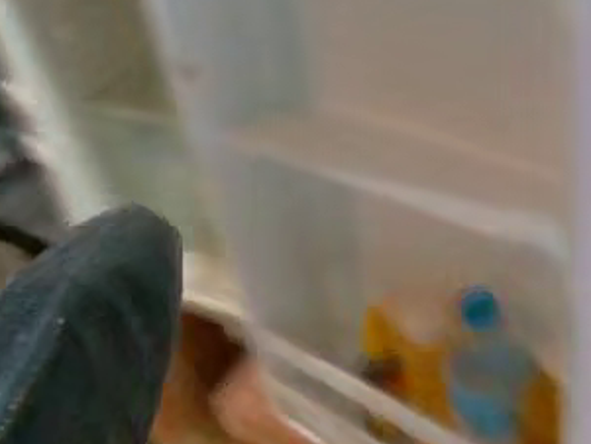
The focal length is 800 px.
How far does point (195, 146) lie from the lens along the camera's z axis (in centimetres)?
66.3

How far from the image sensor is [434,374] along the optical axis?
25.00 inches

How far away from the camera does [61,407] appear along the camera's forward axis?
7.2 centimetres

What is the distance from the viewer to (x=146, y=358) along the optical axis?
0.09 meters

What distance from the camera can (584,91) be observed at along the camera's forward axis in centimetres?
33.3

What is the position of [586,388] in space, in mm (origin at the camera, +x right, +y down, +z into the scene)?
(163, 93, 438)

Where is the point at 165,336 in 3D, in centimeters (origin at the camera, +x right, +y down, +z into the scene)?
(-1.5, 1.3, 9.6)

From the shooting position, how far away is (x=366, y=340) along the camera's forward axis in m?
0.70

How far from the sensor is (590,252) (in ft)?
1.26

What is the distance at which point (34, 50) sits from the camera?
104.9 centimetres

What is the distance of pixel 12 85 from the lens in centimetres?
107.2
